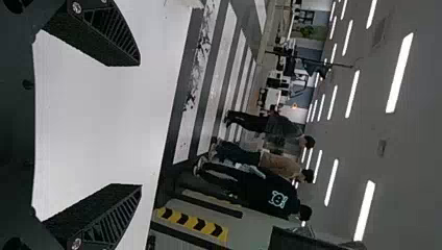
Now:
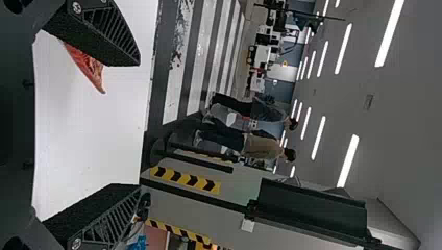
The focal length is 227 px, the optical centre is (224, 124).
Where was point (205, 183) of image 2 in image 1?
[213, 228]
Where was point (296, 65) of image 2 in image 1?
[306, 107]
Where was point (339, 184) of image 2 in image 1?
[356, 237]
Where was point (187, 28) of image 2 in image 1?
[201, 74]
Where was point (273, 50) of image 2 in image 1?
[283, 93]
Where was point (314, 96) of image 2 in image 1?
[325, 138]
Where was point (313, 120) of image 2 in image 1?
[325, 163]
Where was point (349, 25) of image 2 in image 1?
[357, 72]
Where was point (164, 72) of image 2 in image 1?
[178, 114]
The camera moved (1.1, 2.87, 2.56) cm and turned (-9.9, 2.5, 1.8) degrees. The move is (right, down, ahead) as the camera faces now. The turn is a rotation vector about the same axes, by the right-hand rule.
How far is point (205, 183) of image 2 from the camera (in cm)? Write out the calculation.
Match in image 1: (213, 228)
Lens distortion: small
With the camera's turn undone = (213, 228) rotated by (9.9, -2.5, -1.8) degrees = (206, 184)
Disparity in x = 206 - 205 = 1 px, too small to triangulate
Depth ~ 240.1 cm
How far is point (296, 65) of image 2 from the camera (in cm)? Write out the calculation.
Match in image 1: (306, 107)
Lens distortion: small
With the camera's turn undone = (306, 107) rotated by (9.9, -2.5, -1.8) degrees = (296, 65)
Disparity in x = 296 - 296 = 0 px, too small to triangulate
Depth ~ 1088.2 cm
